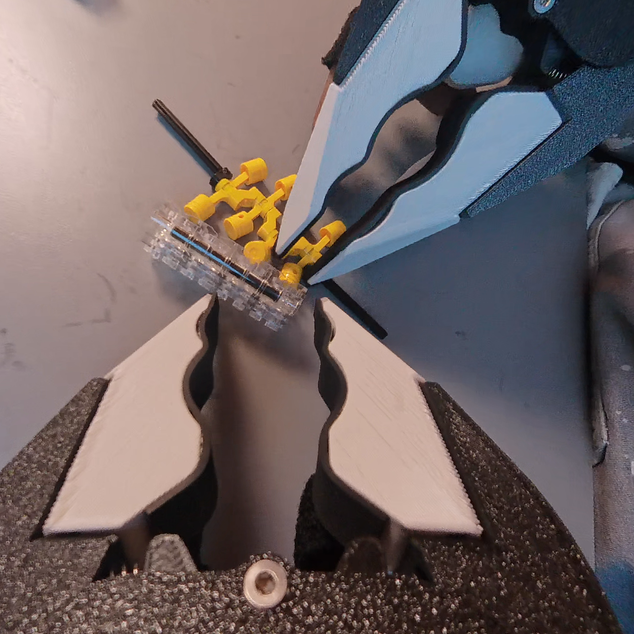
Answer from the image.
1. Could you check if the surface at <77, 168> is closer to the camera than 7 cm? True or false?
false
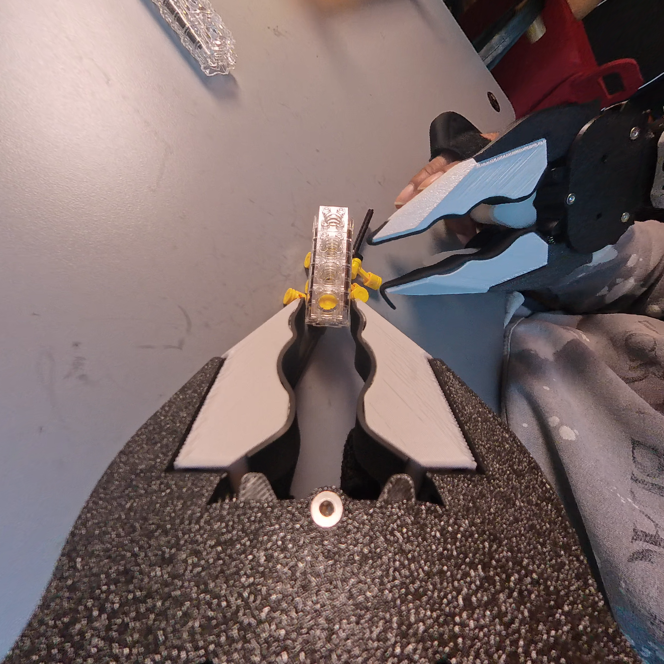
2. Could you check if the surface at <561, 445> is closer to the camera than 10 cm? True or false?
false
